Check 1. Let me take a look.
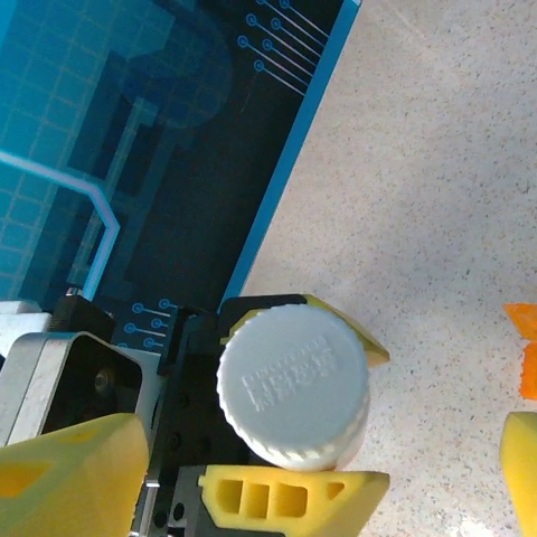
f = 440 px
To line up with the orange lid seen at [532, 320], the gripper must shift right.
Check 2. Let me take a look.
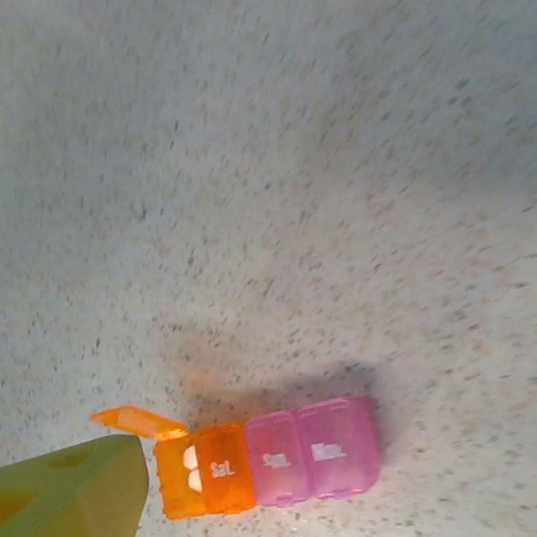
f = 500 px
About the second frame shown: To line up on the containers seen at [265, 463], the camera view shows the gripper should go down.
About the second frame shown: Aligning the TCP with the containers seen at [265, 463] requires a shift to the left.
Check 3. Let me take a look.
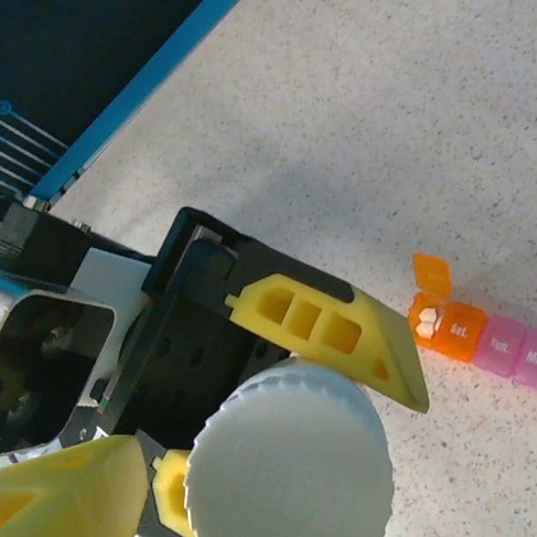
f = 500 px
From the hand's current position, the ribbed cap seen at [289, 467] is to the left.
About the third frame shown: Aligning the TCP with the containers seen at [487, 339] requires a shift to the right.
